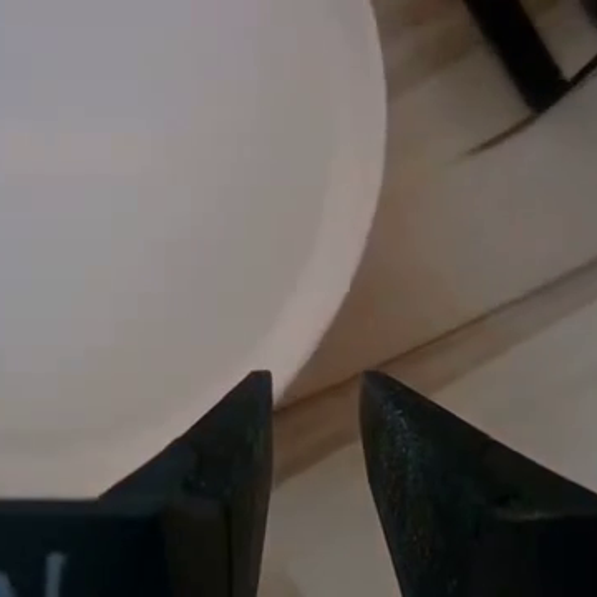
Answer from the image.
Question: Which gripper-frame move puts the fingers right at the peach plate at (38, 216) in centimeters? Just the number. Count right and up and forward as positive.
Answer: -7, +3, +4

